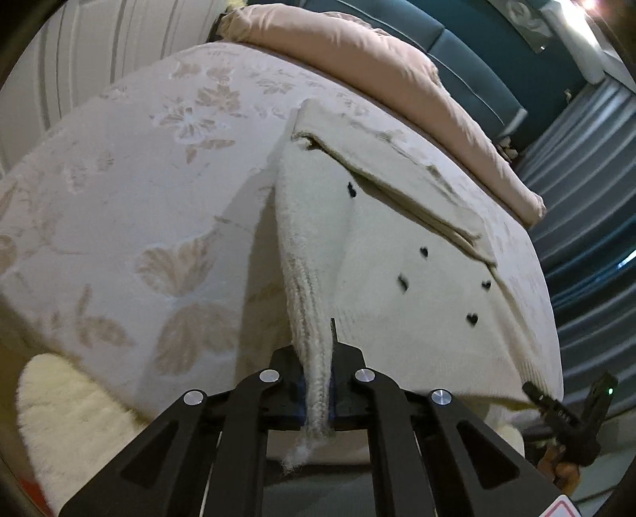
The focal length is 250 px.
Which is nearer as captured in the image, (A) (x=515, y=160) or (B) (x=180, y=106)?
(B) (x=180, y=106)

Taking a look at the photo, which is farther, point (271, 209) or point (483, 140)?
point (483, 140)

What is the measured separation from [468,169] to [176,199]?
1.041m

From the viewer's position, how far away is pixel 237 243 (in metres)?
0.223

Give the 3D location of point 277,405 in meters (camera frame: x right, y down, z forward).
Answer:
(-0.013, 0.043, 0.067)

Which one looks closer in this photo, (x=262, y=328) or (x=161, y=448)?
(x=161, y=448)

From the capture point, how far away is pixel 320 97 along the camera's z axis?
0.484 m

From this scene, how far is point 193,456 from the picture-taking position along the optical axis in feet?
0.142

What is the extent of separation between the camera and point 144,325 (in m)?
0.152

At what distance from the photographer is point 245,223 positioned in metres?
0.237

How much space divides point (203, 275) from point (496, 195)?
1241mm

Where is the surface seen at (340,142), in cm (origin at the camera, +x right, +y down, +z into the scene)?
(3.4, -19.0, 34.4)

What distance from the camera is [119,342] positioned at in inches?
5.37

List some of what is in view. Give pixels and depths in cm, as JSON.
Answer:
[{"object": "flowery bed cover", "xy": [139, 191], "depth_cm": 19.2}]

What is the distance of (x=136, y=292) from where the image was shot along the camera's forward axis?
15.8cm

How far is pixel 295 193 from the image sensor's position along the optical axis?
0.217 m

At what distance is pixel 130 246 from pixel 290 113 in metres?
0.358

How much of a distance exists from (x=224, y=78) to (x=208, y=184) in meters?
0.313
